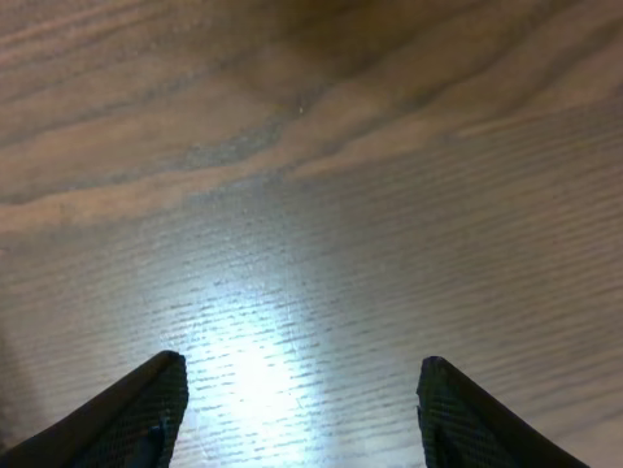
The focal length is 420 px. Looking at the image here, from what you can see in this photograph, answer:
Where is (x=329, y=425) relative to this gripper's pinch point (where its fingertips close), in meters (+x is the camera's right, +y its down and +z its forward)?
(0.012, 0.064, 0.122)

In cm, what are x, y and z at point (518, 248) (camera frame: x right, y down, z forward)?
(9.4, 0.7, 19.4)

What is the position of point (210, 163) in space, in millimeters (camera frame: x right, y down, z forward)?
(-44, -31, 184)

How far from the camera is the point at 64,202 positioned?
18.7cm

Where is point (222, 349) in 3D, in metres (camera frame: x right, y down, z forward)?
(-0.044, 0.056, 0.206)

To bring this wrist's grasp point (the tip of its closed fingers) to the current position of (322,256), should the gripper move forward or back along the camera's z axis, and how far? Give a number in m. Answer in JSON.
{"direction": "forward", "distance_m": 0.100}

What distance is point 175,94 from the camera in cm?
17.6

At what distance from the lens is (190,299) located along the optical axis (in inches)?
7.85

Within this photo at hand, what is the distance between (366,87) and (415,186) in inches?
1.87

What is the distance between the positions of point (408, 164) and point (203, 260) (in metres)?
0.10

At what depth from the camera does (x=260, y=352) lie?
206mm

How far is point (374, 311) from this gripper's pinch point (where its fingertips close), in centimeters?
11.1

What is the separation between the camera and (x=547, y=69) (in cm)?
17.5

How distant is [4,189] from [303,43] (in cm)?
14.8

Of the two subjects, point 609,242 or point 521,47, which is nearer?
point 521,47

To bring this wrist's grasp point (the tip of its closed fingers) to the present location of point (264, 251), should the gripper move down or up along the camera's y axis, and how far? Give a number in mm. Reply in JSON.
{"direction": "up", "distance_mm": 26}

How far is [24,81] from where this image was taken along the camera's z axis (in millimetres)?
174

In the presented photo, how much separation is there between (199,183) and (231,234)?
0.03 metres

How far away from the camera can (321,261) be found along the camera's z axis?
0.640ft

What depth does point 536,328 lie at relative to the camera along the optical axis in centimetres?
20.4

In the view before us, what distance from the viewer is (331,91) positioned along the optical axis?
0.18 m

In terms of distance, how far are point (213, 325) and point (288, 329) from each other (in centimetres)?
3.6

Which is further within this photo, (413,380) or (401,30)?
(413,380)

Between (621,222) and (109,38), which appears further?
(621,222)

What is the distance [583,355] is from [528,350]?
27 millimetres
